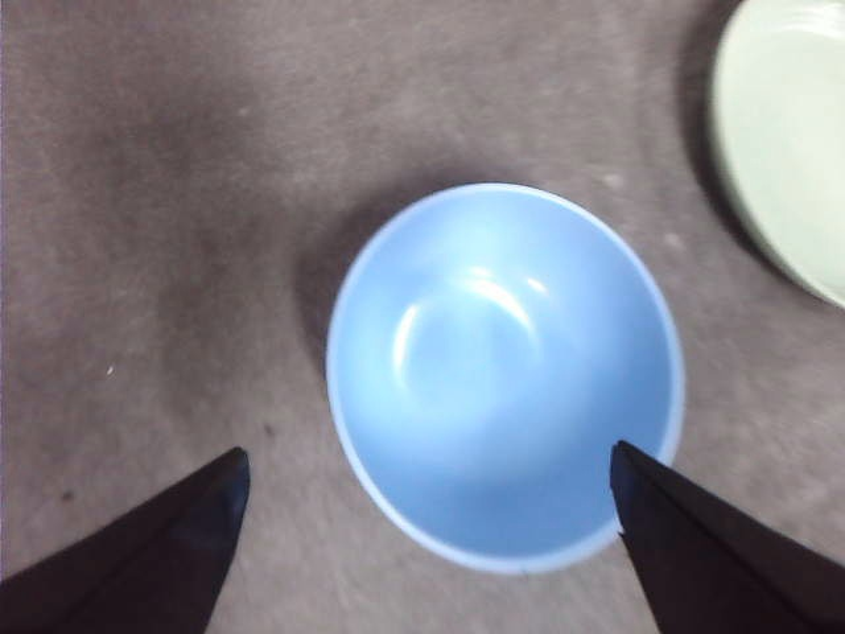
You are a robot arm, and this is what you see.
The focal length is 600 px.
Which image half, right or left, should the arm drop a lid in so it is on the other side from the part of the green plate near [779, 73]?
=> left
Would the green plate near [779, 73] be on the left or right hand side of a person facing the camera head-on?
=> left
